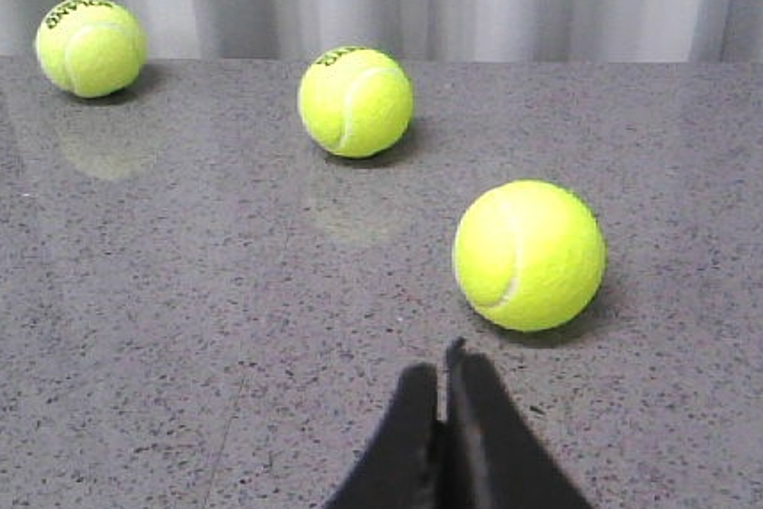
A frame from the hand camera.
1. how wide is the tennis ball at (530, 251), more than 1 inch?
Yes.
